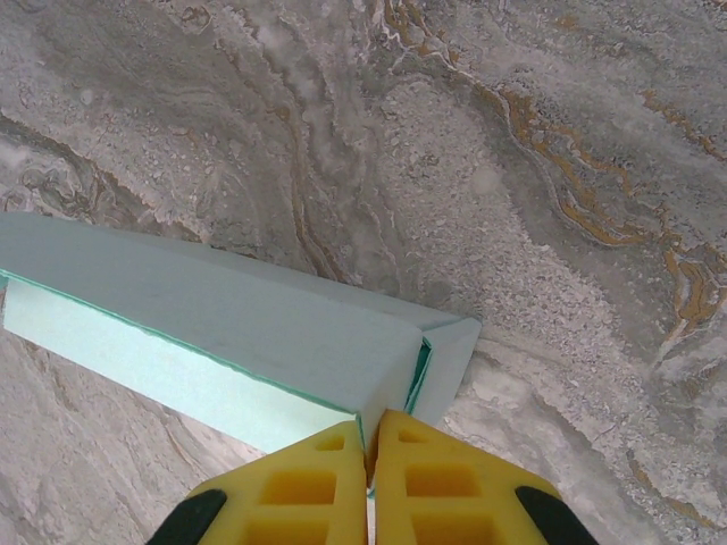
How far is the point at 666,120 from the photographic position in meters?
0.18

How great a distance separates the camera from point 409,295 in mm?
212

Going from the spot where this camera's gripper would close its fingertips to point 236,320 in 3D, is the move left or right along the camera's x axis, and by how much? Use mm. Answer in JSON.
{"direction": "left", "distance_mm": 33}

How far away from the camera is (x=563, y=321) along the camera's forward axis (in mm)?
188

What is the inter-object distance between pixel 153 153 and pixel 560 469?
0.28m

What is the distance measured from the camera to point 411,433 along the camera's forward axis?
0.08m

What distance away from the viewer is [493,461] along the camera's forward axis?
0.234ft

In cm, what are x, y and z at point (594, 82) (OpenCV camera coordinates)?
(9.7, -8.0, 18.5)

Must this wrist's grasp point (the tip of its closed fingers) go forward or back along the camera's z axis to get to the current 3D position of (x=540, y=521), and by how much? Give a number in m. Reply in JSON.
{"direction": "back", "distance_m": 0.038}

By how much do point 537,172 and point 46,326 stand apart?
0.20 meters

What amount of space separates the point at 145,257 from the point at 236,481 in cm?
9.4

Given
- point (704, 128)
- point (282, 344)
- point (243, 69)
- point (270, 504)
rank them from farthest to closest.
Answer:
1. point (243, 69)
2. point (704, 128)
3. point (282, 344)
4. point (270, 504)

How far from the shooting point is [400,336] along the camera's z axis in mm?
106

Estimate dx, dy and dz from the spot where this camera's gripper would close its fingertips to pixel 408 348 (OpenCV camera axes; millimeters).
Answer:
(9, -18, 9)

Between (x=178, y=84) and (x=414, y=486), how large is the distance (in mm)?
268

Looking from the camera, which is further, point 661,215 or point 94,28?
point 94,28

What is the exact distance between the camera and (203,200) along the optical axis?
25.5cm

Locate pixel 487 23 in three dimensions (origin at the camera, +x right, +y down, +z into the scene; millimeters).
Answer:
(56, -114, 200)

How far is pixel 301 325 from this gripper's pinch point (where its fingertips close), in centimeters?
3.2

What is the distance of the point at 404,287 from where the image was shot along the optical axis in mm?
212

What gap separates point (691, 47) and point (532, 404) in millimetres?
158

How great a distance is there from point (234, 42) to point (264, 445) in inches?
8.84

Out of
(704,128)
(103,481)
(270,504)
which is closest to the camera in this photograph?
(270,504)

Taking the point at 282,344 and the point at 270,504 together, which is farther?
the point at 282,344

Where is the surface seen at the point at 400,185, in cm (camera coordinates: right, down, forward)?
(1.7, -4.2, 21.4)

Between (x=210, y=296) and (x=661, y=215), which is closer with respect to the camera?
(x=210, y=296)

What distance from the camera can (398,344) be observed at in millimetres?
102
